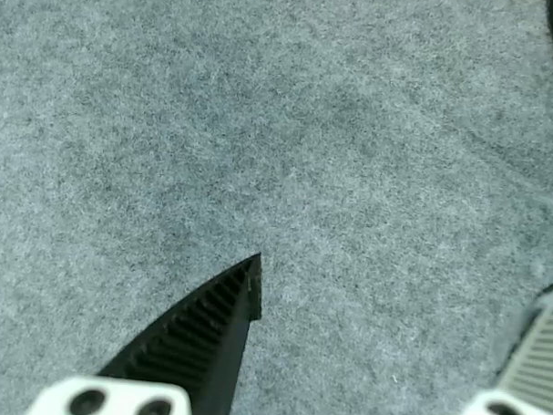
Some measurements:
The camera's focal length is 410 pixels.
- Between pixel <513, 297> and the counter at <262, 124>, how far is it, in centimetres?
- About 14.3 centimetres, straight-line.
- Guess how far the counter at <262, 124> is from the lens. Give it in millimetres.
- Roughly 210 millimetres from the viewpoint.
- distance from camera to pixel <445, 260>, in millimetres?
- Roughly 191 millimetres from the viewpoint.
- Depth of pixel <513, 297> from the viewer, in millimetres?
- It's about 185 millimetres away.
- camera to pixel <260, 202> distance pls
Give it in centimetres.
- Close to 20.5 centimetres.
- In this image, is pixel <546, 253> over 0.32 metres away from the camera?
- no
